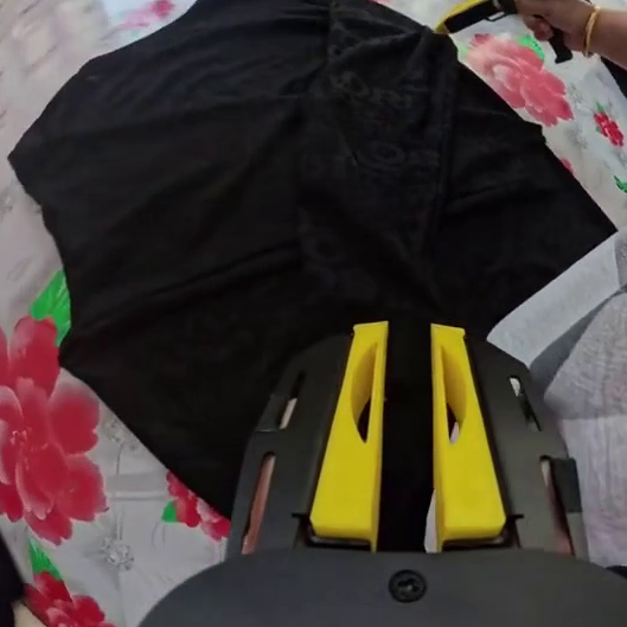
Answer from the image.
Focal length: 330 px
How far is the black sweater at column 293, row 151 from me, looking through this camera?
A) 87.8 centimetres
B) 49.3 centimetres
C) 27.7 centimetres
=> C) 27.7 centimetres
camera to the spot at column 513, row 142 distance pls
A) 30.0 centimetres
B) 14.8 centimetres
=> A) 30.0 centimetres
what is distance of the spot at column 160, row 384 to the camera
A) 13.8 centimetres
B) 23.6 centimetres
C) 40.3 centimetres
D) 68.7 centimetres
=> B) 23.6 centimetres
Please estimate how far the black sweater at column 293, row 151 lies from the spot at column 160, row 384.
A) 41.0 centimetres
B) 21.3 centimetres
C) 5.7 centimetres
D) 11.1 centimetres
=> B) 21.3 centimetres
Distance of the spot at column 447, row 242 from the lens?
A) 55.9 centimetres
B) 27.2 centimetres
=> B) 27.2 centimetres
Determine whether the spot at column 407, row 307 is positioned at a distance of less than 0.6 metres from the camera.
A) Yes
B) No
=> A) Yes
